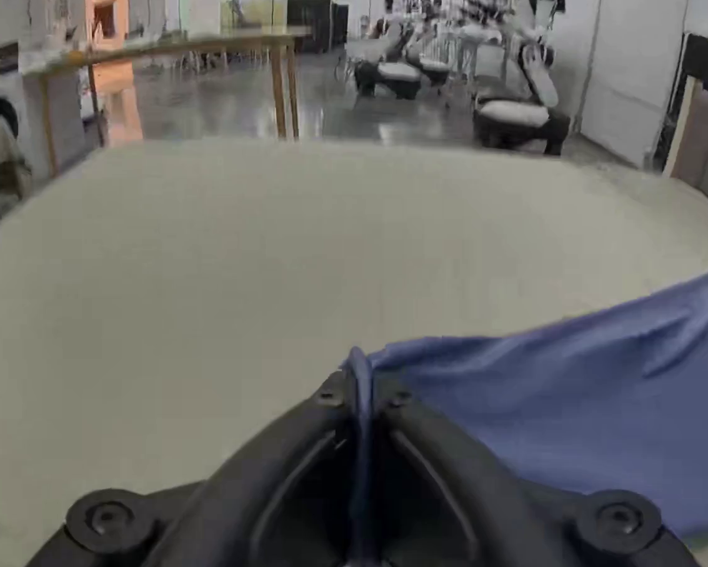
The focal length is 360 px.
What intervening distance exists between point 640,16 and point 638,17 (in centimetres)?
2.8

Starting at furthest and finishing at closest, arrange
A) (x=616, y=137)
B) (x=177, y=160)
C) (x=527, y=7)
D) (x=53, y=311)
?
(x=616, y=137) > (x=527, y=7) > (x=177, y=160) > (x=53, y=311)

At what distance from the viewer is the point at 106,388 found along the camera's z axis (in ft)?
1.098

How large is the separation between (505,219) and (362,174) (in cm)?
33.7

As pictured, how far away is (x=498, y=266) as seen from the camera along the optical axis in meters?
0.529

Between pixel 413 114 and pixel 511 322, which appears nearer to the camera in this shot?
pixel 511 322

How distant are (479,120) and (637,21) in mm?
1686

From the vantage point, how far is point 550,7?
1.543m

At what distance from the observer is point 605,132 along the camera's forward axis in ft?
7.899

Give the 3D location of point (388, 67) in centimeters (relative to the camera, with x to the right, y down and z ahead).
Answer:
(35.4, -216.8, 312.7)

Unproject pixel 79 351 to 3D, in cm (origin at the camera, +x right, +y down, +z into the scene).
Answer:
(-34.7, 10.2, 36.6)

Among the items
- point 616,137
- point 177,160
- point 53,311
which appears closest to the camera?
point 53,311

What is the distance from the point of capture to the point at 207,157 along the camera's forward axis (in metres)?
0.847

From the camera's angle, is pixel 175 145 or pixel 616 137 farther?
pixel 616 137

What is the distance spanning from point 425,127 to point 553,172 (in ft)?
6.750

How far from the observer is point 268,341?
0.412 metres

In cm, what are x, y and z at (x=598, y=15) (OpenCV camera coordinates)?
(222.9, -228.4, 201.9)

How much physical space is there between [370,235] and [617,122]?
118.30 inches

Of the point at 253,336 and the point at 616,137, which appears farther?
the point at 616,137

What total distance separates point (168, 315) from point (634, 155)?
319.6 centimetres

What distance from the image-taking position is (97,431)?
0.294 metres

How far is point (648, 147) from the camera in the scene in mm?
1971

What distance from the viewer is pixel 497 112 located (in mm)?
2113
